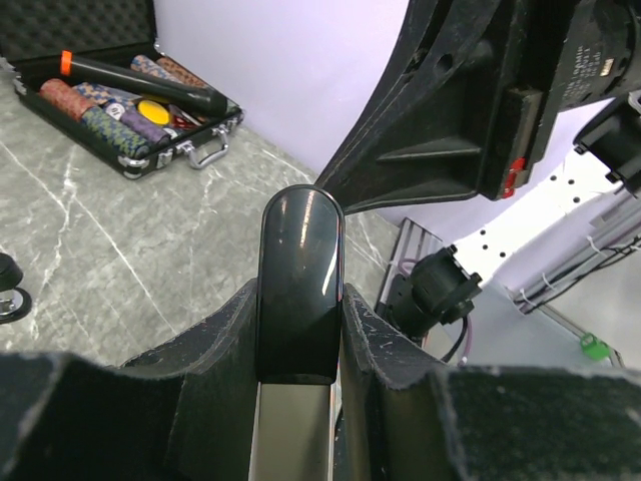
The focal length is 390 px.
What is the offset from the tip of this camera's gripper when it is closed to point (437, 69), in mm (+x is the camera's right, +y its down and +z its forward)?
(52, -86, 4)

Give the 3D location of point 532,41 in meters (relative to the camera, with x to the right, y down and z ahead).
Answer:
(0.083, -0.079, 0.152)

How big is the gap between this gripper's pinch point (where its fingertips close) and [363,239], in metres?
0.565

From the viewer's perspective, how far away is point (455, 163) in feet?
0.617

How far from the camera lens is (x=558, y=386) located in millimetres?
34

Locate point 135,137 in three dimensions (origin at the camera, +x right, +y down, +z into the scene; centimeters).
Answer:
(-25.2, -14.5, 53.5)

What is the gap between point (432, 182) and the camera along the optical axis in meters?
0.189

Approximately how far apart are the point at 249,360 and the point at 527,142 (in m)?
0.156

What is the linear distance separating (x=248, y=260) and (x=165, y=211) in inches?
5.13

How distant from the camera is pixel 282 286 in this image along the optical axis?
0.121 meters

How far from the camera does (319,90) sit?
2.394 ft

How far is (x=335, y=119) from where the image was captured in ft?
2.462

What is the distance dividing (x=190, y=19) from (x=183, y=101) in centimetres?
21.8

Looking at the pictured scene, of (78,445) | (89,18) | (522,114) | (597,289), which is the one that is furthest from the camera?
(597,289)

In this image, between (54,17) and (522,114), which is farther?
(54,17)

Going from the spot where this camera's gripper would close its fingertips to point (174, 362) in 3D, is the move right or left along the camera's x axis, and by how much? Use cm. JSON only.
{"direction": "left", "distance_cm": 1.9}

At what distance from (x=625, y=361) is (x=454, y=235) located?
0.537 metres

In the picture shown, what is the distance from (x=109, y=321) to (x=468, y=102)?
1.282 feet

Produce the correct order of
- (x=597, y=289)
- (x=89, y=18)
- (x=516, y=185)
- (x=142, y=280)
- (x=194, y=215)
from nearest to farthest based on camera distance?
(x=516, y=185) < (x=142, y=280) < (x=194, y=215) < (x=89, y=18) < (x=597, y=289)

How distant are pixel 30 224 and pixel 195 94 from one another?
12.96 inches

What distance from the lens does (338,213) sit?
13.0 centimetres

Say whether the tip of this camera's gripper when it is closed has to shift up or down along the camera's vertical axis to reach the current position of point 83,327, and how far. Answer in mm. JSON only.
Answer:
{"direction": "down", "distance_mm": 66}

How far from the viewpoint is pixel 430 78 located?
0.506 feet

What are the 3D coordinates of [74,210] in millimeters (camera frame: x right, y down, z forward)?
(-295, -39, 468)

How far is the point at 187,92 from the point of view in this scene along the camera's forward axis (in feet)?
2.085

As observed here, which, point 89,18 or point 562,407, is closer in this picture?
point 562,407

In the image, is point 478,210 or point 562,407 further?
point 478,210
